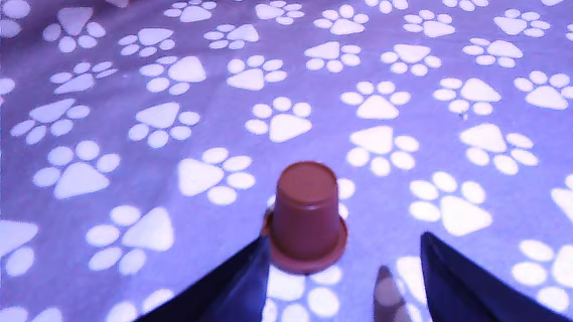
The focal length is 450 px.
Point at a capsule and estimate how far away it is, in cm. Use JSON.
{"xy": [304, 215], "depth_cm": 14.2}
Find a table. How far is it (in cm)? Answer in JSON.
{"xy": [473, 53], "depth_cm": 26.1}
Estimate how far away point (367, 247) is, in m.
0.165
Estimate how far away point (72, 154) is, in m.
0.198
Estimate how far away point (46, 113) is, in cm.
21.8
